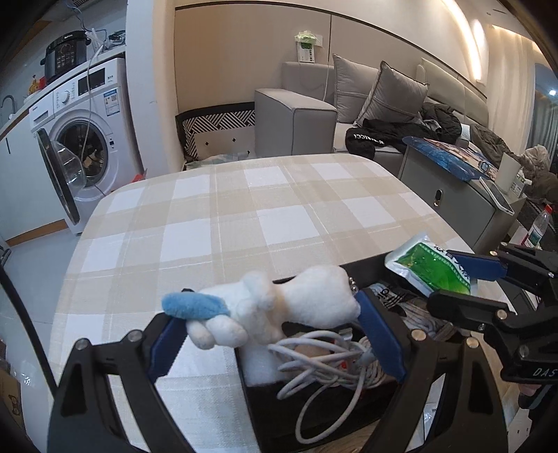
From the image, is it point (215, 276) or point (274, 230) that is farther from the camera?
point (274, 230)

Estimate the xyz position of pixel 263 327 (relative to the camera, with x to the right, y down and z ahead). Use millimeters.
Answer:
(-7, 43, 90)

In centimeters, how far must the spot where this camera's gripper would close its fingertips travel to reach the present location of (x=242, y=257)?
14.0

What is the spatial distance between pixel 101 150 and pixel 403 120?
1.664 meters

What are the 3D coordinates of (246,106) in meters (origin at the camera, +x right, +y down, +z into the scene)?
(-0.211, -0.839, 1.250)

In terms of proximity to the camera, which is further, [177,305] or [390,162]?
[390,162]

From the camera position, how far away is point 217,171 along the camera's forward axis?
0.433 meters

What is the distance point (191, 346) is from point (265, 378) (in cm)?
11.2

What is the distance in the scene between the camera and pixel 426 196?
619mm

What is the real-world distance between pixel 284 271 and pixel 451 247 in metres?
0.298

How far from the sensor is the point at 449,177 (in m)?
0.500

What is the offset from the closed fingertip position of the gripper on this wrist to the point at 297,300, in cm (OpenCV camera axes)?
(1.0, -0.1, -2.9)

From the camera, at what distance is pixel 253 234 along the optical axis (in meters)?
0.295

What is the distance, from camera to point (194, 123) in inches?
47.66

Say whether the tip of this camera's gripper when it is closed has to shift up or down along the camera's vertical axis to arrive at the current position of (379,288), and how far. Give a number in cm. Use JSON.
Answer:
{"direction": "down", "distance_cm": 2.2}

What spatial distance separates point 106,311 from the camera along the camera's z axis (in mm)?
185

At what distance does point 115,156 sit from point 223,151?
2.667 ft

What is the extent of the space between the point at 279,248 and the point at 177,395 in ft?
0.696

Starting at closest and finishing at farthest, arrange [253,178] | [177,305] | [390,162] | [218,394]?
[177,305], [218,394], [253,178], [390,162]

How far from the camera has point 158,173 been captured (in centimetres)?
90.1

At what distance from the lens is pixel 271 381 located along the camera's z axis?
98 mm

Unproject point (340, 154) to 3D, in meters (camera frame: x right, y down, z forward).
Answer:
(0.168, -0.207, 0.531)

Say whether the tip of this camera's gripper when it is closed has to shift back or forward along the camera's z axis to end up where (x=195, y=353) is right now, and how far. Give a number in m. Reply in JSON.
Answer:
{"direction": "forward", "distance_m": 0.040}

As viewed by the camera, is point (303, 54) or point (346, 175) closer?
point (346, 175)

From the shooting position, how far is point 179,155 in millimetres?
1158

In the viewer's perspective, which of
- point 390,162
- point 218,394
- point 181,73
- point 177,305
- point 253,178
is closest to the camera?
point 177,305

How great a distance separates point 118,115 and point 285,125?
71.8 centimetres
